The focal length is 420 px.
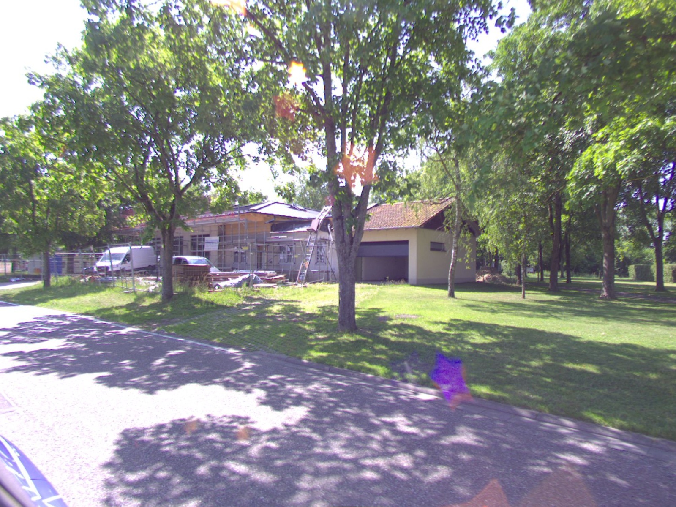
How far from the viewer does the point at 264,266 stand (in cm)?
3006

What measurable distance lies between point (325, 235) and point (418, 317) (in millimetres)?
18477

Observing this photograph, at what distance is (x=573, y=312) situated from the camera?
39.5 feet

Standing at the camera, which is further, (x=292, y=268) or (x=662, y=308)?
(x=292, y=268)

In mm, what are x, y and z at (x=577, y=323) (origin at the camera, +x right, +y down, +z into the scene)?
(5633, 1596, 9726)

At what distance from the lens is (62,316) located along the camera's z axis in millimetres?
12274

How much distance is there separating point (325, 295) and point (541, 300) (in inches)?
327

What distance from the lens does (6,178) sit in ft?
73.6

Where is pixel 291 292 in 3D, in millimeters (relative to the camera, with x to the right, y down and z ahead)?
(-1897, 1544, 17480)

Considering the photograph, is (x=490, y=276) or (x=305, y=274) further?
(x=490, y=276)

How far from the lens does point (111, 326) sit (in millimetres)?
10370

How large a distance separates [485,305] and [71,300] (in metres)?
15.6

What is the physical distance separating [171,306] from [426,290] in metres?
11.0

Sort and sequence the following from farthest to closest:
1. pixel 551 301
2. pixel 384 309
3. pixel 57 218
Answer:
pixel 57 218 → pixel 551 301 → pixel 384 309

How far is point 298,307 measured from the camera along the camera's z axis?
13.2 m

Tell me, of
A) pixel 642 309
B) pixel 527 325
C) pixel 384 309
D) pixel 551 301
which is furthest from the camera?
pixel 551 301

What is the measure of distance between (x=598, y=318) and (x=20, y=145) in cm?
1661

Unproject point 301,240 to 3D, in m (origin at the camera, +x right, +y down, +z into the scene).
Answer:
(-2.42, -0.89, 28.63)

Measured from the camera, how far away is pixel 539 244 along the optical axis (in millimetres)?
16391

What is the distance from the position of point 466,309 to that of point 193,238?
31.9 metres

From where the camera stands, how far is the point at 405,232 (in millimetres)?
24186

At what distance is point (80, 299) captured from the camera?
16972mm

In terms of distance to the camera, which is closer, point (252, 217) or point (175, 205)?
point (175, 205)
